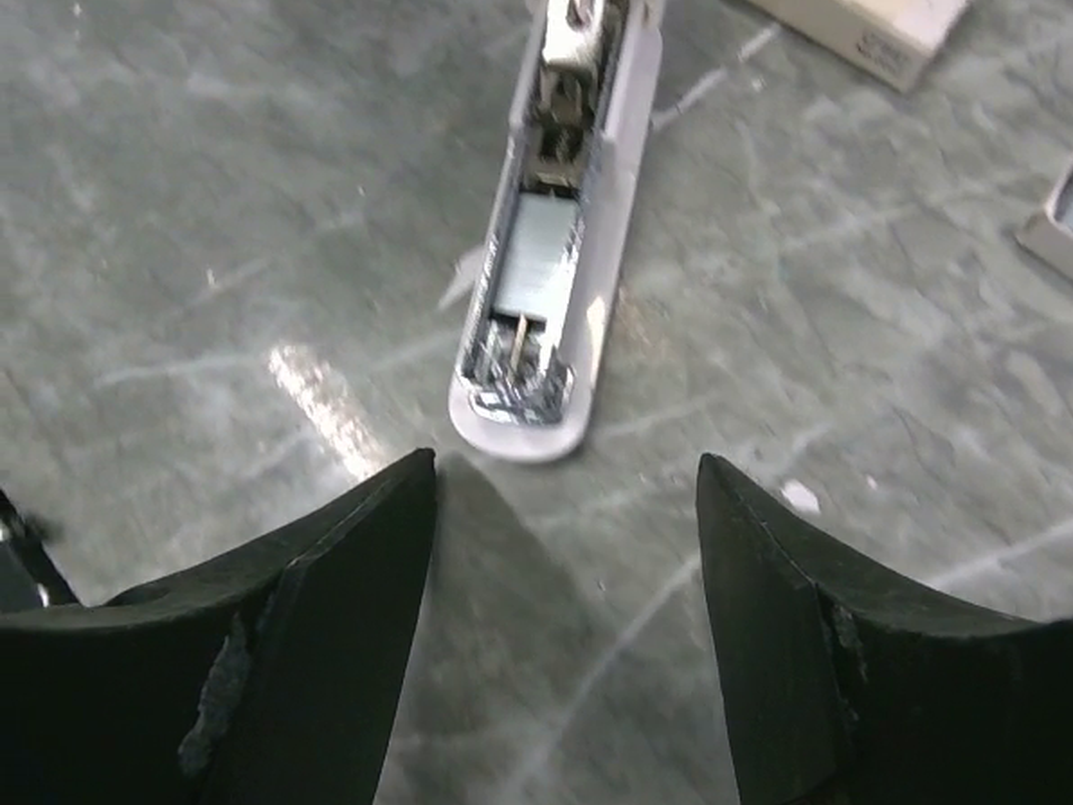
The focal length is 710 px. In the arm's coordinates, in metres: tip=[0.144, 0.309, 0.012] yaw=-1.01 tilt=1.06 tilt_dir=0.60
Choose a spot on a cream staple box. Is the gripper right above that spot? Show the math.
Cream staple box: pixel (886, 20)
Where the gripper would land: (566, 474)
Error right in the picture: about 0.070 m
Error up in the picture: about 0.097 m
Picture right, in the arm's axes = (cos(yaw), sin(yaw)) = (cos(-1.01), sin(-1.01)) = (0.532, -0.847)
Picture up, in the arm's axes = (-sin(yaw), cos(yaw)) = (0.847, 0.532)
Move = error right * picture right + error up * picture up = 0.070 * (0.532, -0.847) + 0.097 * (0.847, 0.532) = (0.119, -0.008) m
New position = tip + move = (0.144, 0.309) + (0.119, -0.008) = (0.263, 0.301) m
Length of the move = sqrt(0.119^2 + (-0.008)^2) = 0.119 m
Lined up (within 0.02 m)? 0.119 >= 0.02, so no
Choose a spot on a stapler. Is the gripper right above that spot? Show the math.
Stapler: pixel (530, 353)
Where the gripper would land: (566, 474)
Error right in the picture: about -0.004 m
Error up in the picture: about 0.022 m
Picture right, in the arm's axes = (cos(yaw), sin(yaw)) = (cos(-1.01), sin(-1.01)) = (0.532, -0.847)
Picture up, in the arm's axes = (-sin(yaw), cos(yaw)) = (0.847, 0.532)
Move = error right * picture right + error up * picture up = -0.004 * (0.532, -0.847) + 0.022 * (0.847, 0.532) = (0.017, 0.015) m
New position = tip + move = (0.144, 0.309) + (0.017, 0.015) = (0.161, 0.324) m
Length of the move = sqrt(0.017^2 + 0.015^2) = 0.023 m
Lined up (within 0.02 m)? 0.023 >= 0.02, so no
